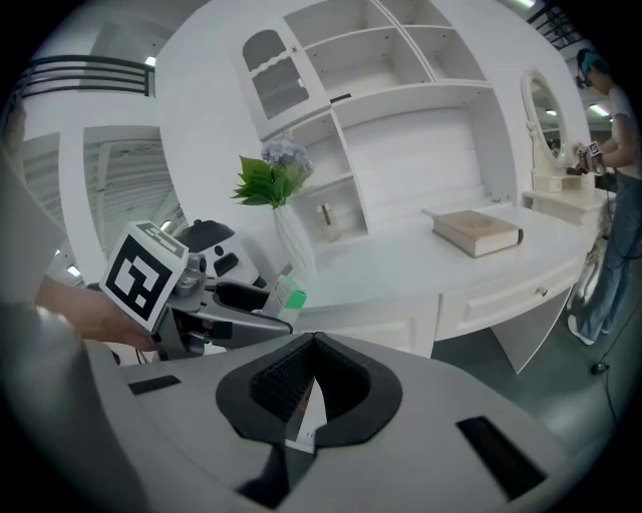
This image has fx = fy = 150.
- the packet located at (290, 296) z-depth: 156 millimeters
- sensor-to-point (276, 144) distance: 314 millimeters
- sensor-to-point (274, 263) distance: 1023 millimeters
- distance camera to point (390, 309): 267 millimeters
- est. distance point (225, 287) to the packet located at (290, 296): 99 millimeters
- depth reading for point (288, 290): 163 millimeters
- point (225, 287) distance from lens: 182 millimeters
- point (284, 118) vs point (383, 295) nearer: point (383, 295)
